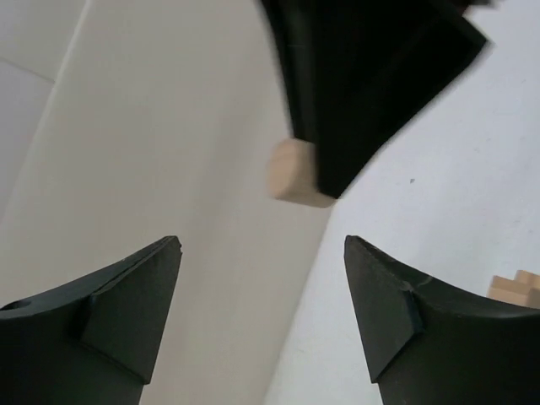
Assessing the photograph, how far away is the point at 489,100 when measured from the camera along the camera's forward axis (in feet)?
1.552

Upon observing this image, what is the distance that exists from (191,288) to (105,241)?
0.169m

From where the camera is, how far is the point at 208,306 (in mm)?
622

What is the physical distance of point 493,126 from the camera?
45.5 centimetres

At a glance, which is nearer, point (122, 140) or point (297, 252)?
point (122, 140)

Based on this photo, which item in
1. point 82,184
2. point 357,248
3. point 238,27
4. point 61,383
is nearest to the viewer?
point 61,383

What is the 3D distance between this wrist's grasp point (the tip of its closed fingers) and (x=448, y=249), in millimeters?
394

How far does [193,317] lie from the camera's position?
61.1 cm

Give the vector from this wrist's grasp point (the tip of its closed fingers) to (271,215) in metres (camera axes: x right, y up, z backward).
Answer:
(0.003, 0.000, -0.503)

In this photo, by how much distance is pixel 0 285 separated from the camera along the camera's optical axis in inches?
18.68

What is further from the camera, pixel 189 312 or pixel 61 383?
pixel 189 312

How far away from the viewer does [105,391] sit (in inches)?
3.38

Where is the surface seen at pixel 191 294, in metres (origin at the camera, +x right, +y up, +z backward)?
(-0.149, -0.159, -0.603)

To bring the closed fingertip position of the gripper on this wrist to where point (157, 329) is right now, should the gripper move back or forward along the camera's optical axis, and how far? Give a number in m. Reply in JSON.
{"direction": "back", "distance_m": 0.027}

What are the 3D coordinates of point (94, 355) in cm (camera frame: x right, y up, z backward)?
(-4.4, -3.6, -8.0)

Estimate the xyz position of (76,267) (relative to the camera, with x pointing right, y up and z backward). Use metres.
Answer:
(-0.307, -0.094, -0.513)

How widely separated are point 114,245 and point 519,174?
23.05 inches

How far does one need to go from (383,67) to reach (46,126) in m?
0.514

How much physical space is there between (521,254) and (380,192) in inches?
10.38

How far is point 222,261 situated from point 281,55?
1.705 feet

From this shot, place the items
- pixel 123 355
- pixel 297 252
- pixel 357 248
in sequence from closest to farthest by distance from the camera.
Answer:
pixel 123 355
pixel 357 248
pixel 297 252

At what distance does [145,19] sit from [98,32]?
0.238 feet

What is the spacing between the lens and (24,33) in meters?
0.480

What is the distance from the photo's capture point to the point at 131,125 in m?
0.518

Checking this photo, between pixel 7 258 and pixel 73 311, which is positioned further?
pixel 7 258

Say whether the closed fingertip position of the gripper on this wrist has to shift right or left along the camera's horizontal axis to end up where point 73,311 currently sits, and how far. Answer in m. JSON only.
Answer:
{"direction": "left", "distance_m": 0.038}

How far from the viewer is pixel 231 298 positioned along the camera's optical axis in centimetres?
64.0
